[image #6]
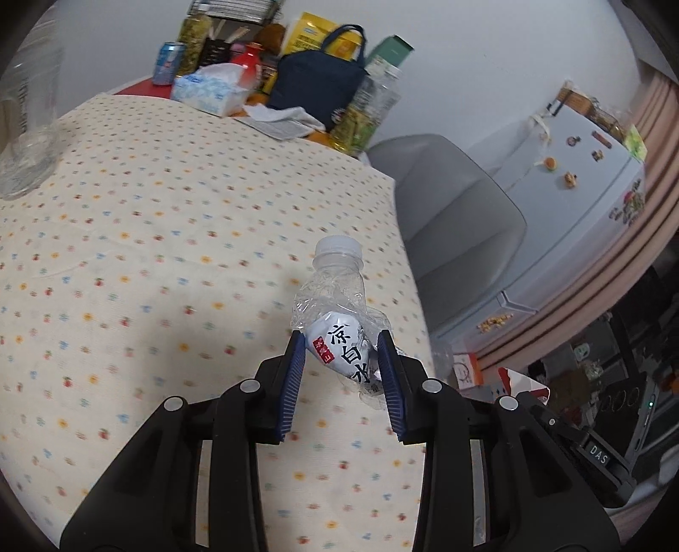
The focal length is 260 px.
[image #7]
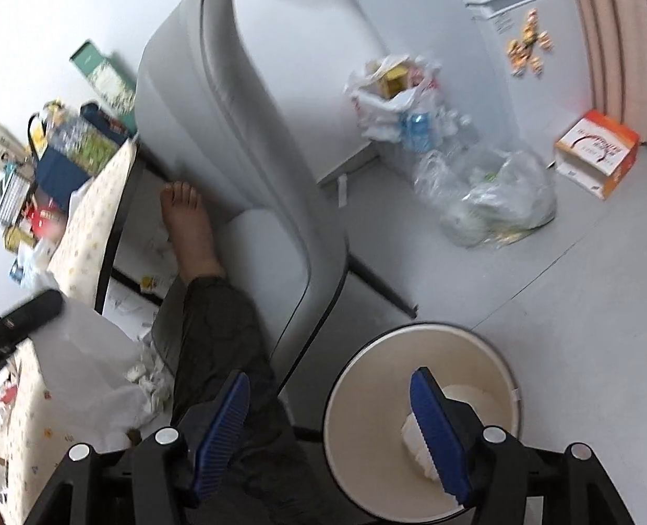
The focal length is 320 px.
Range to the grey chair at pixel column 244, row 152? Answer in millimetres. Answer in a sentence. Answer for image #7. That's 342 millimetres.
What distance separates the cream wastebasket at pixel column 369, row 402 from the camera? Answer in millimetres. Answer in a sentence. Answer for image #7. The cream wastebasket at pixel column 369, row 402 sits about 431 millimetres away.
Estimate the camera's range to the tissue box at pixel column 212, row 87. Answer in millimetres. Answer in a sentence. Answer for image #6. It's 345 millimetres away.
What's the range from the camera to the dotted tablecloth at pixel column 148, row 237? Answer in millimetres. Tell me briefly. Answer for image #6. About 194 millimetres.
